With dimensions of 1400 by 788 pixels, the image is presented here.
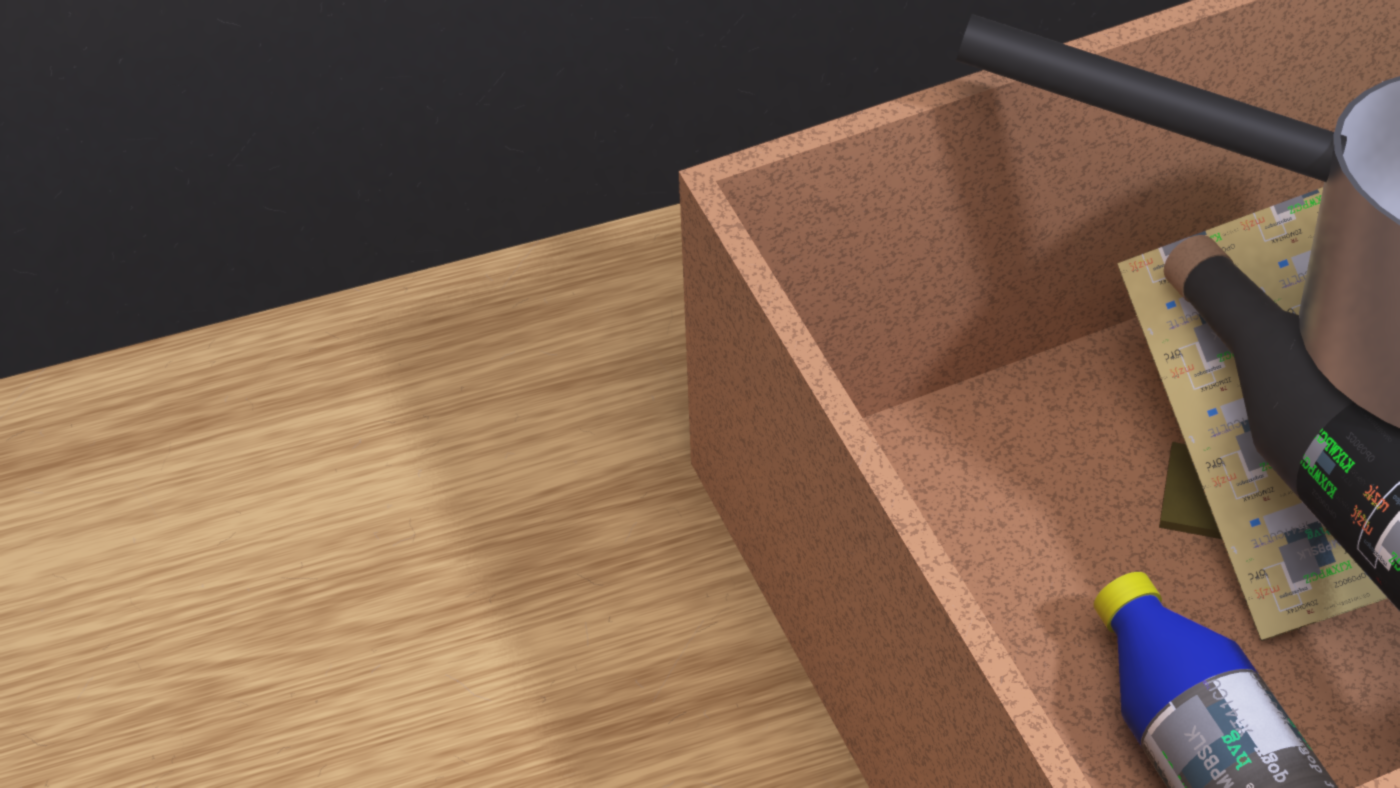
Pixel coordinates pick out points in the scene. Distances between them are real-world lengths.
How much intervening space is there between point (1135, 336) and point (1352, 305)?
266 millimetres

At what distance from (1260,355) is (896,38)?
1.804ft

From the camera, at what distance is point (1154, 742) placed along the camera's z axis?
103.5 cm

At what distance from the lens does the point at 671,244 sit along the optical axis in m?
1.290

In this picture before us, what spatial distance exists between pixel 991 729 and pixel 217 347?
559mm

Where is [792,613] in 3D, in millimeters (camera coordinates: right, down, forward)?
(45, 106, 1097)

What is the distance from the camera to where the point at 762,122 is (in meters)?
1.558

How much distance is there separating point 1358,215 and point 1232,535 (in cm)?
21.8

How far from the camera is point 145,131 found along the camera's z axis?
1.387 metres

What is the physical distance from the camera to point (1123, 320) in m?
1.241

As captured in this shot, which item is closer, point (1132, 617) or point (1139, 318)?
point (1132, 617)

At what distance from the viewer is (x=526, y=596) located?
1143mm

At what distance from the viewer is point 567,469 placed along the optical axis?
1.192 m

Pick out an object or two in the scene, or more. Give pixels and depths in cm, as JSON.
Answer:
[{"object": "bottle", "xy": [1301, 413], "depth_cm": 101.5}]

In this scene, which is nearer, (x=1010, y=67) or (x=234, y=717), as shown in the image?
(x=1010, y=67)

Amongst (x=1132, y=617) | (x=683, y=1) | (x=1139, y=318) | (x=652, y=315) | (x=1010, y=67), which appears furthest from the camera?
(x=683, y=1)

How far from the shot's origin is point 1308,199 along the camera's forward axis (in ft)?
3.735

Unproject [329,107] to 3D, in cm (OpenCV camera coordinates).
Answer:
(-23.2, -18.0, 142.0)
